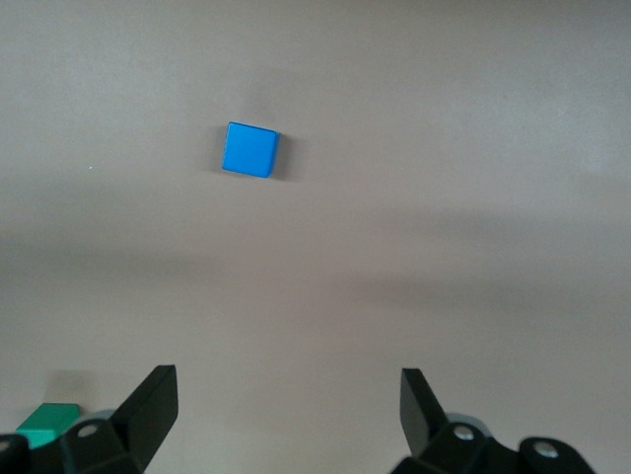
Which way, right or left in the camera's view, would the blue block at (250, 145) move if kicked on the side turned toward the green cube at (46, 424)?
right
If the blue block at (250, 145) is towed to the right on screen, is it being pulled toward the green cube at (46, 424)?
no
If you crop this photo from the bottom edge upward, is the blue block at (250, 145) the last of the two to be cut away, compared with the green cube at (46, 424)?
yes
